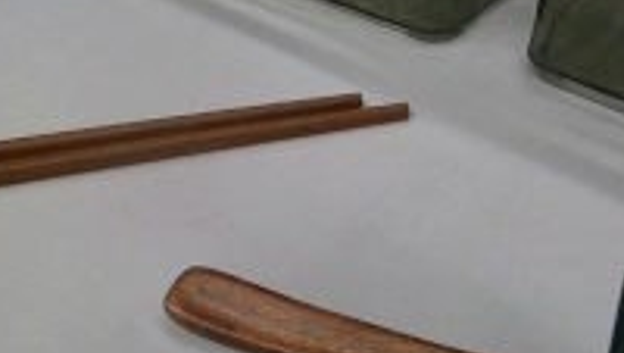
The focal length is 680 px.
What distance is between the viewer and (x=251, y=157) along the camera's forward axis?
200 mm

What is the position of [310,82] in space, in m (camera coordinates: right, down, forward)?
(-0.001, -0.030, 0.224)

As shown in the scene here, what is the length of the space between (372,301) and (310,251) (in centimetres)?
2.2

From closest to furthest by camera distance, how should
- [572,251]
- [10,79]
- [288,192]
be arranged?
[572,251] < [288,192] < [10,79]

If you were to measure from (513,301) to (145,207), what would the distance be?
3.90 inches

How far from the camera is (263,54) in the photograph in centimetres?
23.7

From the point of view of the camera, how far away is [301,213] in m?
0.183

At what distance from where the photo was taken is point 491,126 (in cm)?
20.2

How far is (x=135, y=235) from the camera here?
0.181 metres

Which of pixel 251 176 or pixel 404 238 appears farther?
pixel 251 176

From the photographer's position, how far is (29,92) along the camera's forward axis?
234 mm

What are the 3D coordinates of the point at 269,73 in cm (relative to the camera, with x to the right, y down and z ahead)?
(-1.5, -3.4, 22.9)

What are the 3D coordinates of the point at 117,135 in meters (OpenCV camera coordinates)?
(-0.060, -0.013, 0.206)

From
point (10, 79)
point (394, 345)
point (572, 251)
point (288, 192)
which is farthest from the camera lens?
point (10, 79)

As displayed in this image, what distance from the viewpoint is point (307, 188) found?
0.622 feet

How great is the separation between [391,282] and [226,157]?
0.065 metres

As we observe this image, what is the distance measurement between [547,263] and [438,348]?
0.038 meters

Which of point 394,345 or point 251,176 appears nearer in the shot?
point 394,345

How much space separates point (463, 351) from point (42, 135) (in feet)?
0.461

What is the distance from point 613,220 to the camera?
0.573 feet

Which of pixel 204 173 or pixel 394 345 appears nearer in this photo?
pixel 394 345

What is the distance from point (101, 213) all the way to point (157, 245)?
22 millimetres

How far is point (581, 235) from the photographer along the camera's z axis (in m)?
0.172
